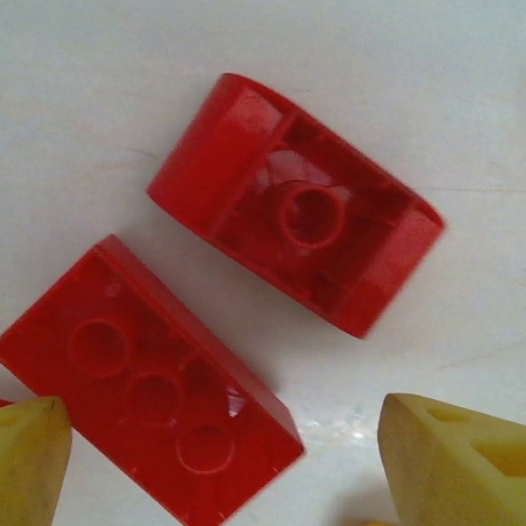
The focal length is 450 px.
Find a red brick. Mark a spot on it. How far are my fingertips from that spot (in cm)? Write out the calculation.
Where the fingertips would meet: pixel (223, 418), depth ≈ 9.4 cm
Red brick: pixel (152, 396), depth ≈ 9.4 cm
Forward = object depth - fingertip depth = 9.4 - 9.4 = 0.0 cm
Right of the fingertips ≈ -1.5 cm
Down from the fingertips ≈ -0.5 cm
Distance = √(forward² + right² + down²) = √(0.0² + (-1.5)² + (-0.5)²) = 1.6 cm
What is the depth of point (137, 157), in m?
0.108
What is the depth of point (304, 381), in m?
0.120
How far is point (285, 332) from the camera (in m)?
0.117
